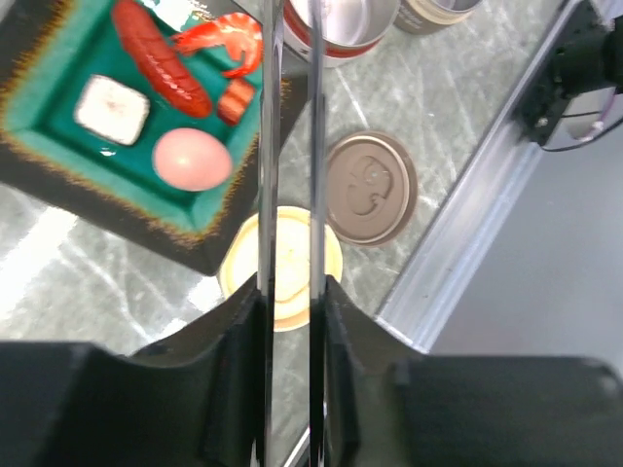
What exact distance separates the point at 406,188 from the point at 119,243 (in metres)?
0.284

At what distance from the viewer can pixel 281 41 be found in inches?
12.52

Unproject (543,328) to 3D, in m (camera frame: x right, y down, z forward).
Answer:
(0.333, 0.132, 0.538)

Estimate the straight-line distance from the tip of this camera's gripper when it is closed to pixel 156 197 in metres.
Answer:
0.202

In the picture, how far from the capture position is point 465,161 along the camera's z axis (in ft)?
1.476

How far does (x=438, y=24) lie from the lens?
0.368 m

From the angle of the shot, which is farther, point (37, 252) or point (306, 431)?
point (306, 431)

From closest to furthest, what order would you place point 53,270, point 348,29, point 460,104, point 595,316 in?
point 53,270 → point 348,29 → point 460,104 → point 595,316

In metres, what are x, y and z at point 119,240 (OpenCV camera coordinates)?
(-0.156, 0.004, 0.310)

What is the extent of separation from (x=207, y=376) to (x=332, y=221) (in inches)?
12.59

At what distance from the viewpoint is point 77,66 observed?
27.5 cm

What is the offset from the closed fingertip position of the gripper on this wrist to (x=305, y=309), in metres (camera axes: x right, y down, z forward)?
(0.001, 0.055, 0.225)

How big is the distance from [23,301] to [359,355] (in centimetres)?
31.5

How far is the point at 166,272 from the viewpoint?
0.328 metres

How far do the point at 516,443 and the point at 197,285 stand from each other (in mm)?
332

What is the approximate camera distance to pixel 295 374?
1.275 ft

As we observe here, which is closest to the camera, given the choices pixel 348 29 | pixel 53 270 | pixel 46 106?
pixel 46 106

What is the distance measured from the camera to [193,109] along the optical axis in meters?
0.294

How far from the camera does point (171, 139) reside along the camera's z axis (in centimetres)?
27.6

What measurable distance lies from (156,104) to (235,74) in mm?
69

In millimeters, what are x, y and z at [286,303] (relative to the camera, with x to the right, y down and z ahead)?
(-23, 65, 369)

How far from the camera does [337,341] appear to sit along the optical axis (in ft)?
0.275

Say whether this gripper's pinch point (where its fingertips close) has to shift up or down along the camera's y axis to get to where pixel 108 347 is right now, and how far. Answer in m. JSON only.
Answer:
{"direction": "down", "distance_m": 0.076}

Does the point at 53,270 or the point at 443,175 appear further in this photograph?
the point at 443,175

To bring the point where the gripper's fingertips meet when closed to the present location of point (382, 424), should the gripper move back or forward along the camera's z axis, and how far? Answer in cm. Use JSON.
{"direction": "back", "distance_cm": 10.3}

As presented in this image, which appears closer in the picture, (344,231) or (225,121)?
(225,121)

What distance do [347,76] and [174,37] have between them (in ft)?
0.538
